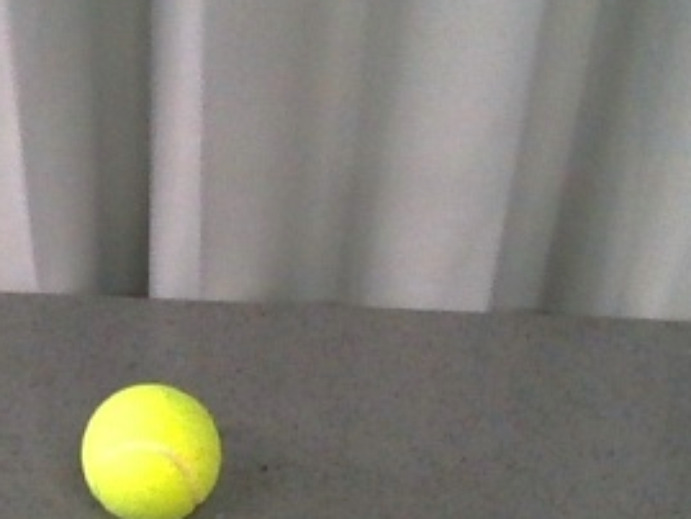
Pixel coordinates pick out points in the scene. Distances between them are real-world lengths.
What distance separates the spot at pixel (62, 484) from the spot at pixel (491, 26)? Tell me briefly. Somewhere around 14.4 in.
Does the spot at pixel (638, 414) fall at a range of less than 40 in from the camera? yes
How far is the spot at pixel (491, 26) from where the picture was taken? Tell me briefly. About 25.2 in from the camera.
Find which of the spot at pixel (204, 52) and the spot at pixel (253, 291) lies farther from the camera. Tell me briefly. It would be the spot at pixel (253, 291).
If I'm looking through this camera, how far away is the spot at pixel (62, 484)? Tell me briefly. Roughly 20.4 in.
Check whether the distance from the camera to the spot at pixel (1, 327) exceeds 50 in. no
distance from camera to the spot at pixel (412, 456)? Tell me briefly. 22.8 in.
